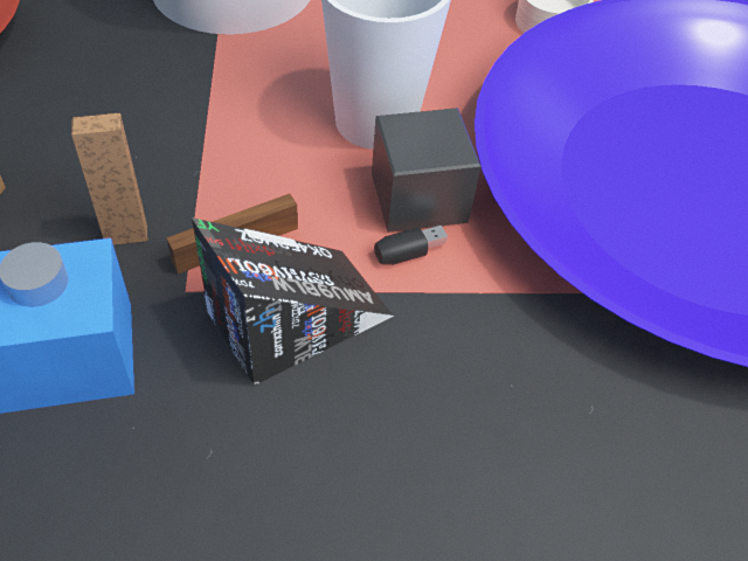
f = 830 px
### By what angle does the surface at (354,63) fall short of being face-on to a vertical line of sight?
84 degrees.

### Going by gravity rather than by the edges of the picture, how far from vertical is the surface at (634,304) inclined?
57 degrees.

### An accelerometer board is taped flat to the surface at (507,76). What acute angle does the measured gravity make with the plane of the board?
48 degrees.

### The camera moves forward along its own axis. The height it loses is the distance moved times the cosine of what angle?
38 degrees.

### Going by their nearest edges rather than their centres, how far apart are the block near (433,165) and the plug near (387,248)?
0.6 centimetres.

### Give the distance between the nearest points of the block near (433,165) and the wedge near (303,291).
2.6 centimetres.

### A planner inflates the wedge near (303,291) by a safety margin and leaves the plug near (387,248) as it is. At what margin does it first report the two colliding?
1.1 centimetres.

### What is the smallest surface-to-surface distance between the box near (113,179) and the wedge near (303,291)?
5.7 centimetres.

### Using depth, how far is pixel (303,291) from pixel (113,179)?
10.9 centimetres.

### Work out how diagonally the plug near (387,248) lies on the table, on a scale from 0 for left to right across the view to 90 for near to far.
22 degrees.

